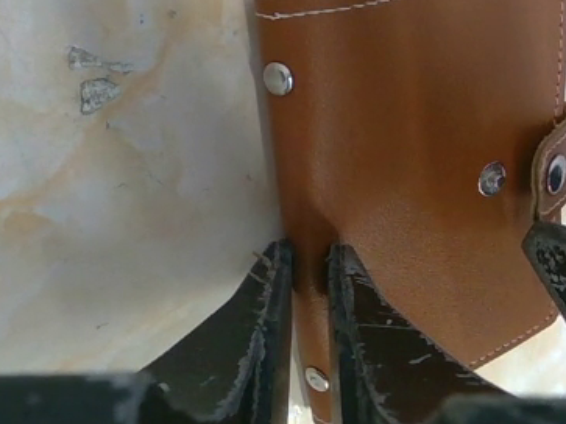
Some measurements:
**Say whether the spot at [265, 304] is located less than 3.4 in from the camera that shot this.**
no

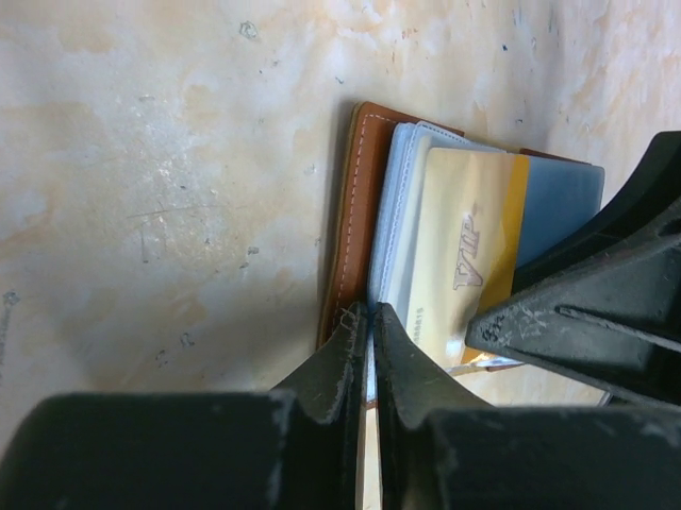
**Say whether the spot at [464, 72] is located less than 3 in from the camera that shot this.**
no

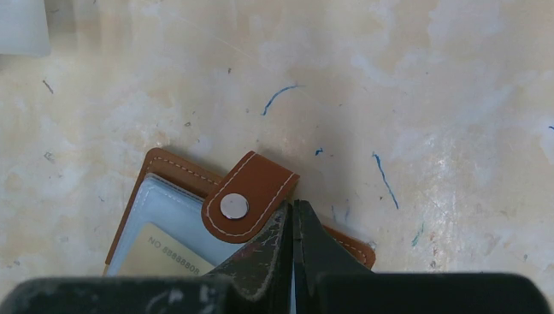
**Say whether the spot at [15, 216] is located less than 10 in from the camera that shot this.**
yes

